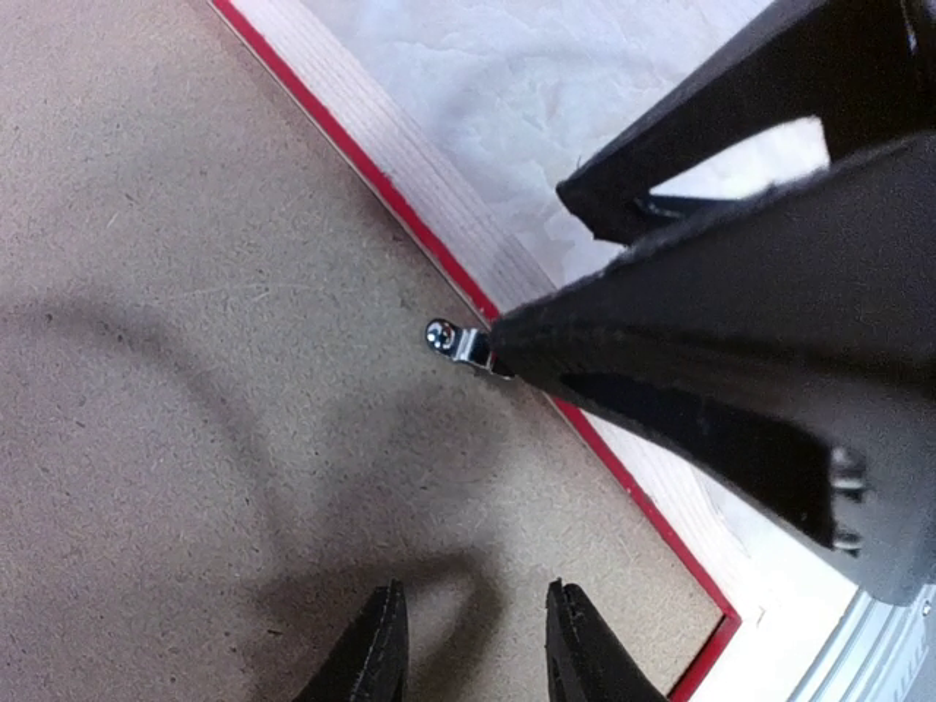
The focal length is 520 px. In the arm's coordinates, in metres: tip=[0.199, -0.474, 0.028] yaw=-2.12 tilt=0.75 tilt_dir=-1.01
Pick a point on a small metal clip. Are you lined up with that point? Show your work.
Small metal clip: at (459, 344)
Spot straight below the gripper: (456, 594)
Offset right in the image ~ 0.002 m
Offset up in the image ~ 0.055 m
Image right, in the arm's axes = (cos(yaw), sin(yaw)) = (cos(-2.12), sin(-2.12)) = (-0.522, -0.853)
Image up, in the arm's axes = (-sin(yaw), cos(yaw)) = (0.853, -0.522)
Move = offset right * image right + offset up * image up = 0.002 * (-0.522, -0.853) + 0.055 * (0.853, -0.522) = (0.046, -0.030) m
New position = tip + move = (0.199, -0.474) + (0.046, -0.030) = (0.245, -0.504) m
Length of the move = sqrt(0.046**2 + (-0.030)**2) = 0.055 m
Lined up (within 0.02 m)? 0.055 >= 0.02, so no
